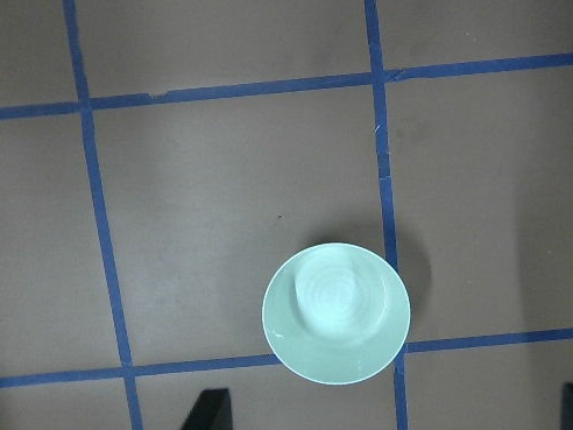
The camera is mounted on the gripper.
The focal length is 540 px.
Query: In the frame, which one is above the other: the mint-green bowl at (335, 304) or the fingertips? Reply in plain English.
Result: In the frame, the mint-green bowl at (335, 304) is above the fingertips.
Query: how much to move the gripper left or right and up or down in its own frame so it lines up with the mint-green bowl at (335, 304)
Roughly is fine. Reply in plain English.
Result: Shift 28 mm left and 66 mm down.
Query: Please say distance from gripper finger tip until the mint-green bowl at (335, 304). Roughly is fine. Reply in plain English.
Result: Estimated at 318 mm.
